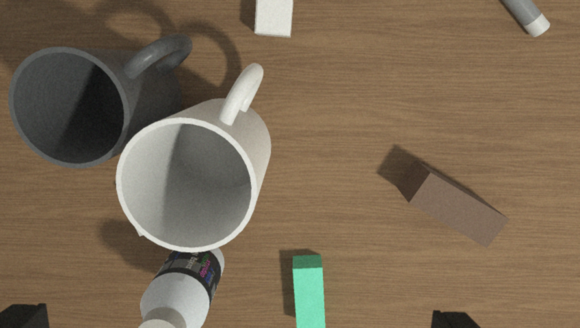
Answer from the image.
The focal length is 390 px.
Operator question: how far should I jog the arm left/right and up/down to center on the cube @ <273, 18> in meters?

0.003 m right, then 0.097 m up

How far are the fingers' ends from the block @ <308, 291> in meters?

0.244 m

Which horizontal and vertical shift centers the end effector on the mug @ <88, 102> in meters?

0.139 m left, then 0.037 m up

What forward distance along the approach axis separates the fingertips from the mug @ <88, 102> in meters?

0.212 m

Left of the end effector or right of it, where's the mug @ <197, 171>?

Left

